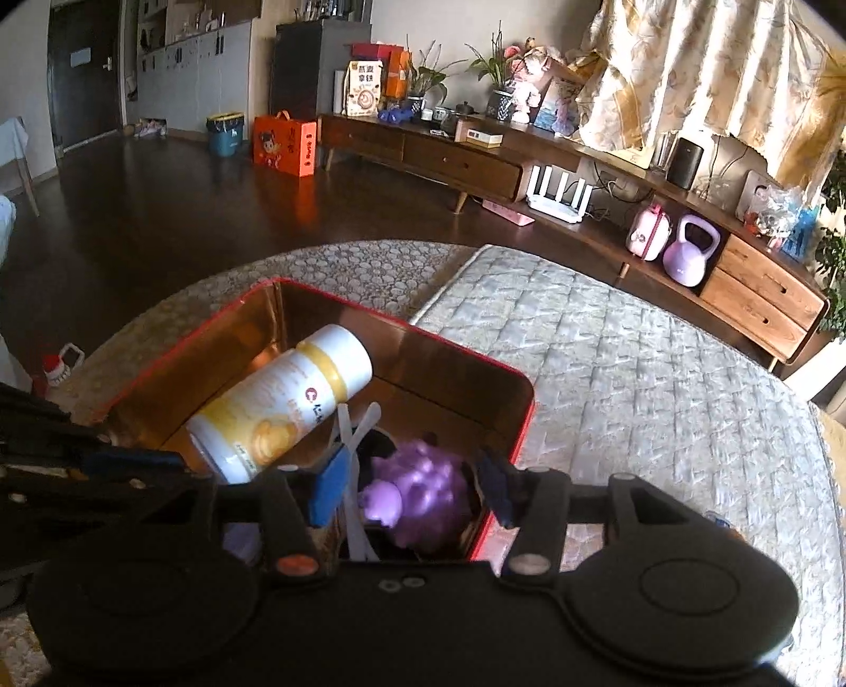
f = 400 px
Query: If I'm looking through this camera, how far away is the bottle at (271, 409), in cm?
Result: ~18.8 cm.
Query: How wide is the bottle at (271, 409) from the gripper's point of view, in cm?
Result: ~4.3 cm.
